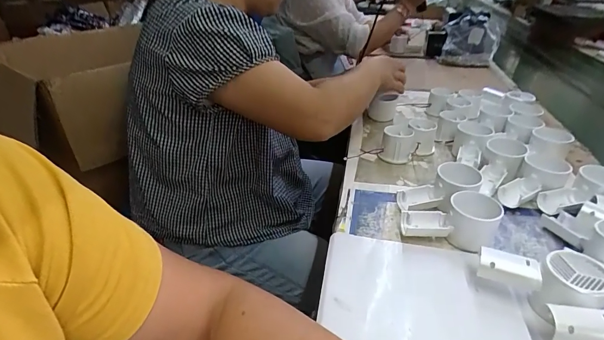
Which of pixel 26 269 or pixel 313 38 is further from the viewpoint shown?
pixel 313 38

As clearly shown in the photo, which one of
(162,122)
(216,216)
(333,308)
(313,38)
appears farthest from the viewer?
(313,38)

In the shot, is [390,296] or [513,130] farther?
[513,130]

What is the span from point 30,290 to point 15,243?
2.6 cm

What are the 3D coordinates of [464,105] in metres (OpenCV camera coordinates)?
(0.329, -0.129, 0.704)

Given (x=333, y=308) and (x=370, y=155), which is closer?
(x=333, y=308)

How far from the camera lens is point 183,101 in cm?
54.6

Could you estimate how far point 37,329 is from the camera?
0.609 ft

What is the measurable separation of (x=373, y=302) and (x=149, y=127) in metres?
0.454

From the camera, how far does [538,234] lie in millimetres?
456

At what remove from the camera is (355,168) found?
1.907 ft

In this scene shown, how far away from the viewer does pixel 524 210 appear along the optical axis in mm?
498

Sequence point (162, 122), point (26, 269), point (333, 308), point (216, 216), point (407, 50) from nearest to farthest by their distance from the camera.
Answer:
1. point (26, 269)
2. point (333, 308)
3. point (162, 122)
4. point (216, 216)
5. point (407, 50)

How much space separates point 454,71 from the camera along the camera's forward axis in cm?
106.9

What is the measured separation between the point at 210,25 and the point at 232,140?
198mm

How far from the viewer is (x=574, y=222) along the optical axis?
442 millimetres

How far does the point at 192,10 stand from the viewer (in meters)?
0.503

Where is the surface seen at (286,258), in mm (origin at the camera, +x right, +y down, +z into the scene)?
(-30, 171, 673)

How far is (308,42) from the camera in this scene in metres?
1.148

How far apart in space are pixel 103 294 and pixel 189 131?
0.397 metres

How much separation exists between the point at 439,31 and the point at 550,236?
91.6 cm

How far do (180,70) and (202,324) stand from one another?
374mm

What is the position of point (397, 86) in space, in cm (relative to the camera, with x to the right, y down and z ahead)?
(19.1, -16.7, 69.9)
